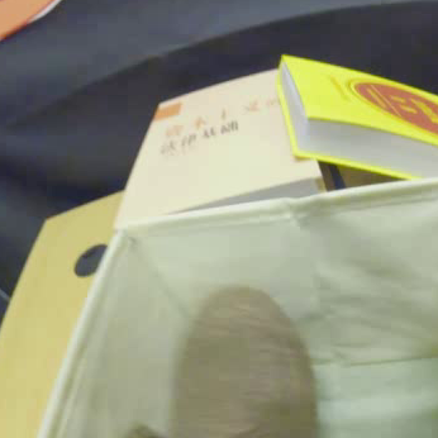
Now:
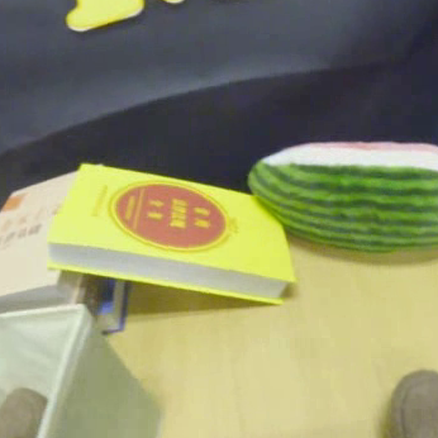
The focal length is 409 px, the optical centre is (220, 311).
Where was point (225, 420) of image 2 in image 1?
out of view
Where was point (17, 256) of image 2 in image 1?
[223, 153]
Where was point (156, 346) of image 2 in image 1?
hidden
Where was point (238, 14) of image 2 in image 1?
out of view
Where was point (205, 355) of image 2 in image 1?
out of view
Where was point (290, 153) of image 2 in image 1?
out of view
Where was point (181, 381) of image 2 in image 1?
out of view
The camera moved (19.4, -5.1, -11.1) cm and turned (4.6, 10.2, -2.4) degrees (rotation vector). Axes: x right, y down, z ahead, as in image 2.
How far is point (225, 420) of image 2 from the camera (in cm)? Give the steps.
Match in image 1: out of view, so can't triangulate
Estimated depth: about 37.3 cm
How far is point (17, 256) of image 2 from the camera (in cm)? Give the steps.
Match in image 1: (223, 153)
Lens distortion: too large to triangulate
Estimated depth: about 44.0 cm
